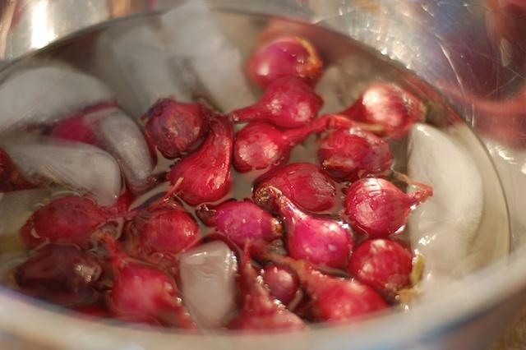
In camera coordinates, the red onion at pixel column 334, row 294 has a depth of 33.6 centimeters.
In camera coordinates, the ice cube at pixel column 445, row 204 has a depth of 37.6 centimeters.
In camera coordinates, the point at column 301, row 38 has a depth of 44.6 centimeters.
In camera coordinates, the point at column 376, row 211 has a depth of 36.2 centimeters.
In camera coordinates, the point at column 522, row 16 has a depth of 40.2 centimeters.
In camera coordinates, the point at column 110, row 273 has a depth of 34.5 centimeters.
